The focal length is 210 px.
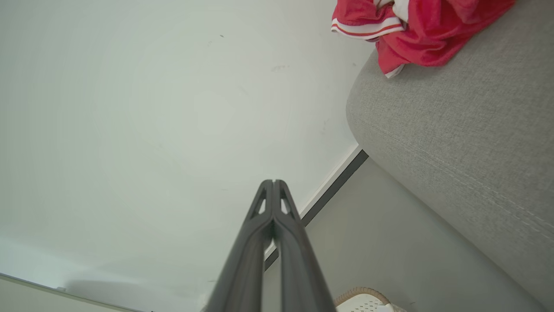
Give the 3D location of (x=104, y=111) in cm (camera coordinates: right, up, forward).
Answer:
(-47.1, 16.7, 57.0)

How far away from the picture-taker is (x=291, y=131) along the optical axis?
0.67 meters

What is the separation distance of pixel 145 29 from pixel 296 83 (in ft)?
1.29

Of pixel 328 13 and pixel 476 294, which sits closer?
pixel 476 294

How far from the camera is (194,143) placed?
64.6 centimetres

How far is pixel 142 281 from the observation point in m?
0.92

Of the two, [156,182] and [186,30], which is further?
[156,182]

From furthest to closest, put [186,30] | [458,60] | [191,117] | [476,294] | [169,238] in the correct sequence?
[169,238], [191,117], [186,30], [476,294], [458,60]

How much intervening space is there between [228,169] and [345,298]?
0.49 meters

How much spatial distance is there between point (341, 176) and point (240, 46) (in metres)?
0.53

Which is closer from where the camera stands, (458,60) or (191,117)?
(458,60)

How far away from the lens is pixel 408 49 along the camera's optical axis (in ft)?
0.71

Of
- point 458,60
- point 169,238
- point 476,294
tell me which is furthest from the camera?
point 169,238

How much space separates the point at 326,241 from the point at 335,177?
230 mm

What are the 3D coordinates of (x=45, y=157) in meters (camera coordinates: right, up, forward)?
(-0.693, 0.045, 0.605)

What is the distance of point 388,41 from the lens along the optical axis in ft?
0.78

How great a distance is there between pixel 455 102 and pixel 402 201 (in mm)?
431

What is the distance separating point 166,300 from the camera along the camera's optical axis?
1.00m

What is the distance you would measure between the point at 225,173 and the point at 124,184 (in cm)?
32.8

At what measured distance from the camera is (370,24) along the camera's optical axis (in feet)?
0.82

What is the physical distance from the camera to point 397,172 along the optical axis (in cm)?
29.9

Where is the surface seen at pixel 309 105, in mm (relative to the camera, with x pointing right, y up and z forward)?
(100, 199, 636)

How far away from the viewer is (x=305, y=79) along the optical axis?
23.54 inches
